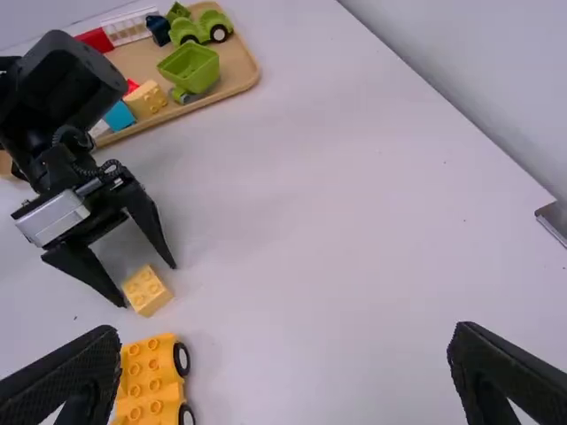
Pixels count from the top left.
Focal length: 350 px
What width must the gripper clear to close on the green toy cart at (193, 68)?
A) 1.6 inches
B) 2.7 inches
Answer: B
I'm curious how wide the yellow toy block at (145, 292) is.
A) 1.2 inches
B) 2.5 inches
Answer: A
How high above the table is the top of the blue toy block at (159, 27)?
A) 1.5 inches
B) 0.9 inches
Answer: A
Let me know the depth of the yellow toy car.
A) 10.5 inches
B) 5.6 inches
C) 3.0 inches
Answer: A
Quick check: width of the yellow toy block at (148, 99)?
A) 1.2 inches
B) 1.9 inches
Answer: B
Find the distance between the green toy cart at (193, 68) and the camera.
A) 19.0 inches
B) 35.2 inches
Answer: A
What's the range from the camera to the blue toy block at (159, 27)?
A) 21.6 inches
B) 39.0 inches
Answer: A
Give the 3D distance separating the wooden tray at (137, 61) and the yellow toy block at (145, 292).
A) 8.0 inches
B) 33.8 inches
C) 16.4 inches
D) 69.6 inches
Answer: C
